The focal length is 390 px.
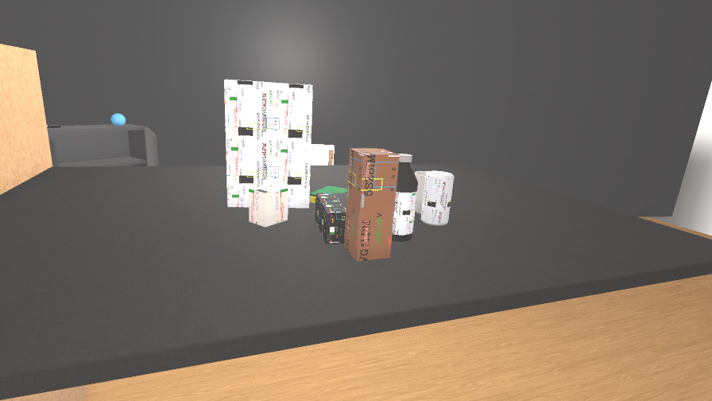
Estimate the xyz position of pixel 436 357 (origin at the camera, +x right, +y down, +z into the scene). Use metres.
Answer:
(0.382, 0.744, 1.829)

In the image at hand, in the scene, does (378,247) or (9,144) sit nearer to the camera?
(378,247)

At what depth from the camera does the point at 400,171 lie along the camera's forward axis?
78.2cm

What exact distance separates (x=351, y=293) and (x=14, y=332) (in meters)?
0.41

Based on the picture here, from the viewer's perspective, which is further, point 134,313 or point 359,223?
point 359,223

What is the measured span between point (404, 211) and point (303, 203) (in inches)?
12.14

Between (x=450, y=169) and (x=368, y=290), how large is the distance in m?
1.20

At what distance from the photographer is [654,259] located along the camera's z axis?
79.8 cm

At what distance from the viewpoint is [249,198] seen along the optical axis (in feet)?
2.79

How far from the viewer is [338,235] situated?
0.77 metres

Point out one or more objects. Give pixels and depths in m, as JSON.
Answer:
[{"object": "box", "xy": [268, 204], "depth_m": 0.832}, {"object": "can", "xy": [437, 197], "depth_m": 0.902}]

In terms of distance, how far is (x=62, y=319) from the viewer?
479mm

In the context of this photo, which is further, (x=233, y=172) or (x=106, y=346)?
(x=233, y=172)

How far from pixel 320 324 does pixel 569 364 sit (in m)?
1.81

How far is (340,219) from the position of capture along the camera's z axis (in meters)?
0.76

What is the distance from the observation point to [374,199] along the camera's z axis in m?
0.68

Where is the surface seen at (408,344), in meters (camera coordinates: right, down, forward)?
(0.258, 0.712, 1.915)

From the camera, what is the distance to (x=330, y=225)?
76.0 centimetres
